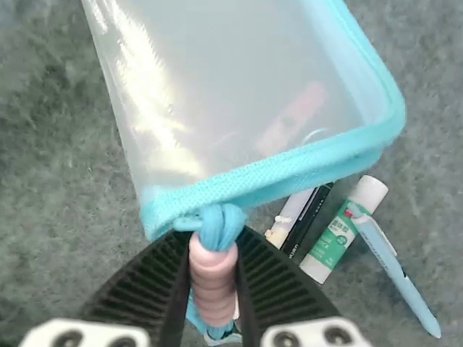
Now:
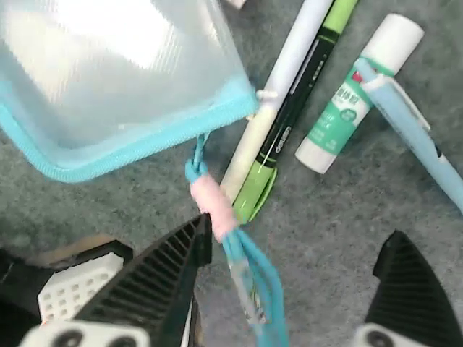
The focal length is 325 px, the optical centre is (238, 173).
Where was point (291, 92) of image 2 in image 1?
[299, 219]
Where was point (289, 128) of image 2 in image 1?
[297, 245]
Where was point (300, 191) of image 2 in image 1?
hidden
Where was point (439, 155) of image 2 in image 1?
[404, 275]
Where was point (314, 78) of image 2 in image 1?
[316, 211]
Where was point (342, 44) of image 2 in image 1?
[334, 190]
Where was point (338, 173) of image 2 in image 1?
[330, 284]
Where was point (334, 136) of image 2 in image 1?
[331, 255]
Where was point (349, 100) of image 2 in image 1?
[342, 229]
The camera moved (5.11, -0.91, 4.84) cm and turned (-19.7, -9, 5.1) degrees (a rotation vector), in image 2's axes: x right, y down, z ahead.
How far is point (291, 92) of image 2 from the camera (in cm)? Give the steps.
Same point in image 1: (299, 219)
Lens distortion: small
Corrected for the turn = (299, 219) rotated by (19.7, 9, -5.1) degrees = (355, 97)
Shift in x = 355 − 291 = 64 px
Pixels from centre = 355 − 238 = 117 px
Depth = (focal length × move right − pixels from centre × move ahead) / shift = (325 × 5.11 − 117 × 4.84) / 64 = (1660.75 − 566.28) / 64 = 1094.47 / 64 = 17.1 cm
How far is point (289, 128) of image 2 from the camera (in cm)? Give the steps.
Same point in image 1: (297, 245)
Lens distortion: small
Corrected for the turn = (297, 245) rotated by (19.7, 9, -5.1) degrees = (352, 124)
Shift in x = 352 − 289 = 63 px
Pixels from centre = 352 − 238 = 114 px
Depth = (focal length × move right − pixels from centre × move ahead) / shift = (325 × 5.11 − 114 × 4.84) / 63 = (1660.75 − 551.76) / 63 = 1108.99 / 63 = 17.6 cm
